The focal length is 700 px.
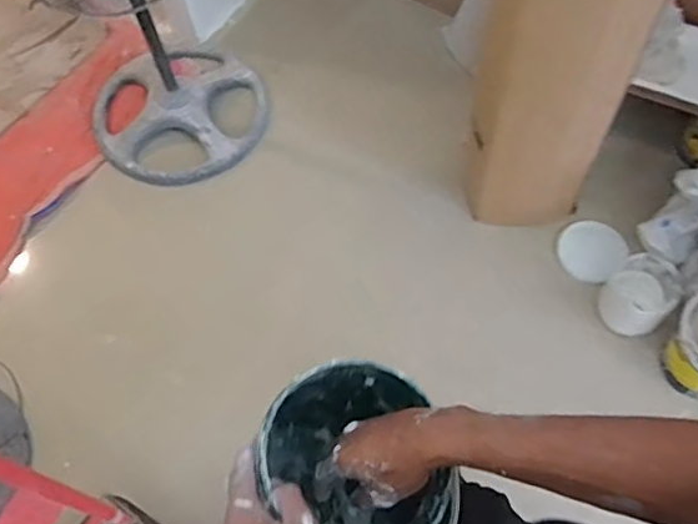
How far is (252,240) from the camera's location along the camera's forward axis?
2033 millimetres

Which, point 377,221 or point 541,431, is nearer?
point 541,431

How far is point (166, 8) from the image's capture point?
2.092 m

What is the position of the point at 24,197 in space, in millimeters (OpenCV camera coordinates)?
(-864, -170, 1900)

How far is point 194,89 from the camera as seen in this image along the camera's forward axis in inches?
76.40

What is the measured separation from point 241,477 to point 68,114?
1.716m

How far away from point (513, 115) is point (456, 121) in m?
0.315

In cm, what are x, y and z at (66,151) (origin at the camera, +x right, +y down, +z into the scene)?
(-76.9, -30.1, 194.5)

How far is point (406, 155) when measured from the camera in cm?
195.1

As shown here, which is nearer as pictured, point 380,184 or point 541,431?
point 541,431

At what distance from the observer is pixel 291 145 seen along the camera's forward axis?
202.8 centimetres

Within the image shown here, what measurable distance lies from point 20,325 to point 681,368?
158.0cm

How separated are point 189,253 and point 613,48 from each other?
46.25 inches

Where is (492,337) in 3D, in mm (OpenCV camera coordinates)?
(394, 207, 1891)

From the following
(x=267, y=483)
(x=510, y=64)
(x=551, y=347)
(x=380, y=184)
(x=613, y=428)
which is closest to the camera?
(x=613, y=428)

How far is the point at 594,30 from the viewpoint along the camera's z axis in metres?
1.324

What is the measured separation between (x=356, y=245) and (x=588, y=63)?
2.790 ft

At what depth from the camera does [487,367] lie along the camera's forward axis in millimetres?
1905

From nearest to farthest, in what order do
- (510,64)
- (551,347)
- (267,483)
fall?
(267,483) → (510,64) → (551,347)

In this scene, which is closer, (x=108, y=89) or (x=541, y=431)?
(x=541, y=431)

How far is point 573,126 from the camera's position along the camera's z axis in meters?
1.571

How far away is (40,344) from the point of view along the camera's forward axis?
68.09 inches

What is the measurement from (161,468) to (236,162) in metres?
0.834
